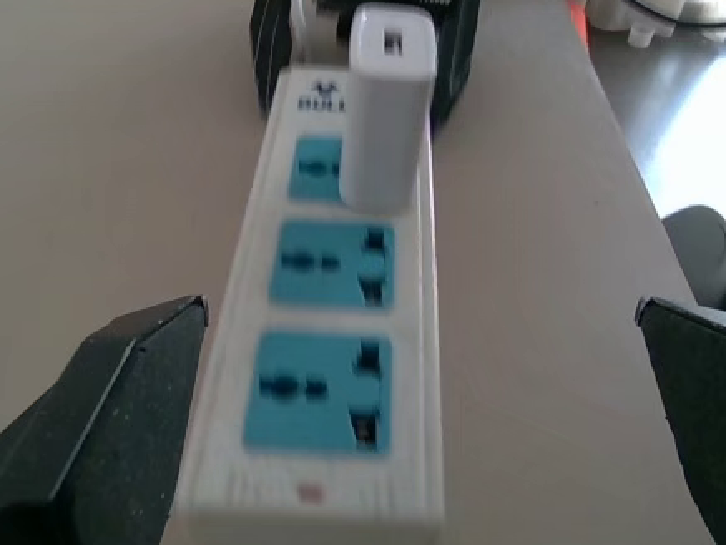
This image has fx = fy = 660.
Operator: Of point (x=529, y=166) and point (x=693, y=359), which one is farther from the camera?
Robot: Farther: point (x=529, y=166)
Operator: Relative to the camera, is point (x=293, y=527) farther off than point (x=258, y=20)? (Y/N)
Robot: N.
Operator: depth check: point (x=311, y=299) vs point (x=482, y=107), which is farther
Robot: My answer is point (x=482, y=107).
Operator: How far away does point (x=235, y=100) sit from the point where this was shot?
Robot: About 28.5 centimetres.
Operator: Say how far point (x=258, y=20) is from point (x=293, y=527).
Robot: My estimate is 21.9 centimetres.
